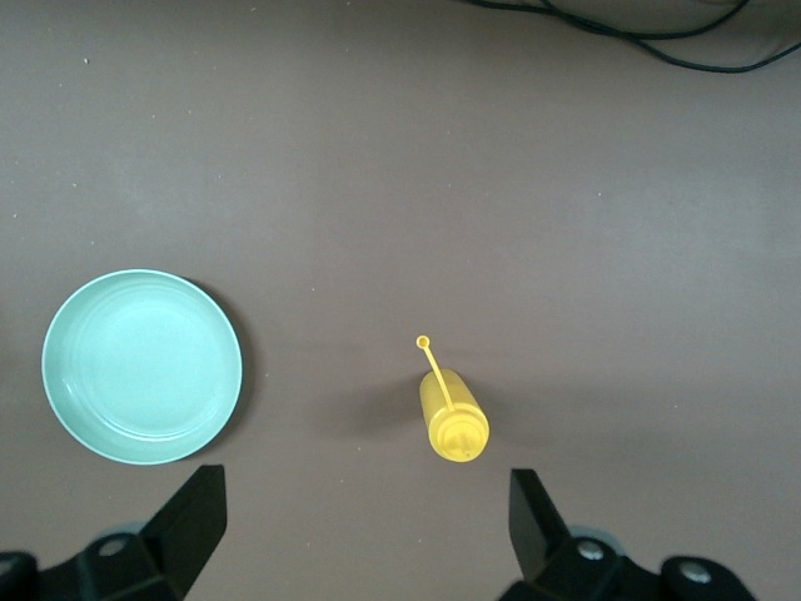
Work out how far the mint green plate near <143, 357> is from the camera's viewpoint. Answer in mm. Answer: about 502 mm
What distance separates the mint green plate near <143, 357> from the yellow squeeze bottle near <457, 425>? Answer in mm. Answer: about 342 mm
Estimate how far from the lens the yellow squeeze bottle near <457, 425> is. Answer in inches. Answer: about 14.5 in
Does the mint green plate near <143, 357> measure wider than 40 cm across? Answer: no
